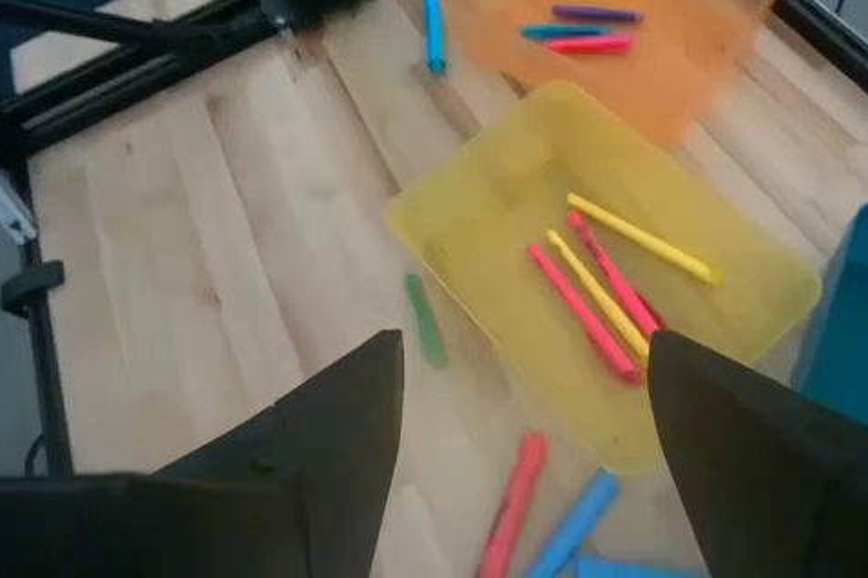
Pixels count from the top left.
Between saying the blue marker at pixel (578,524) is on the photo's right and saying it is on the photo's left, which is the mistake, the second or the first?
the second
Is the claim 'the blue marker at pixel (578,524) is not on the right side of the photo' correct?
no
